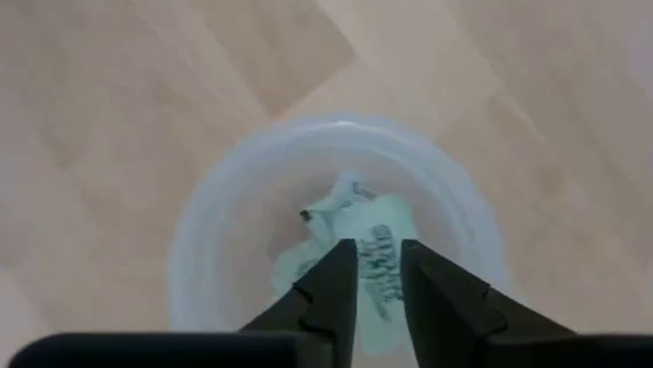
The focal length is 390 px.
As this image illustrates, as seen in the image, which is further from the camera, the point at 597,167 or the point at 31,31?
the point at 31,31

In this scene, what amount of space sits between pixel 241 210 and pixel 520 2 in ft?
0.524

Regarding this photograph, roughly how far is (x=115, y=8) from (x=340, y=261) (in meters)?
0.176

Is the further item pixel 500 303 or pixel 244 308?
pixel 244 308

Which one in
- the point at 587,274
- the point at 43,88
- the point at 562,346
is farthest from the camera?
the point at 43,88

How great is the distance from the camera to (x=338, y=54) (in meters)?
0.180

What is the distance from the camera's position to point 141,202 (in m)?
0.185

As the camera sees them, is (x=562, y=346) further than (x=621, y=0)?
No

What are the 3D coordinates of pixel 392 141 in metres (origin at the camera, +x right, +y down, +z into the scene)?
(0.030, -0.019, 0.170)

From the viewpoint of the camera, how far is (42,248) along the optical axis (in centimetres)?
18.8

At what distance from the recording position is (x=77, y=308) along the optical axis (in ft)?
0.609

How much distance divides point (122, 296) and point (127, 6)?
0.138m

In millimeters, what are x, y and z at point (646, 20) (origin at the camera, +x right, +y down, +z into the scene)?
(145, -74, 170)

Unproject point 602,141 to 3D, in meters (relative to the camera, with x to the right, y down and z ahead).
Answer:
(0.126, -0.019, 0.170)

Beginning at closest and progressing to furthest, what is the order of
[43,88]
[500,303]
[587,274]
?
[500,303]
[587,274]
[43,88]

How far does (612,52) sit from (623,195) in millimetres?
65

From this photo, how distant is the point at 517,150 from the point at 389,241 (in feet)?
0.257

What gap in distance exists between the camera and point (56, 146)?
0.189 meters

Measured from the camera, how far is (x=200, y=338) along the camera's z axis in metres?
0.036

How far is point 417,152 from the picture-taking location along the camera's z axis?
171 millimetres

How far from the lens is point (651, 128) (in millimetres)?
168

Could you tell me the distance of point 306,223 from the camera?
0.519 feet

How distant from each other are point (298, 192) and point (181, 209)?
5.7 cm
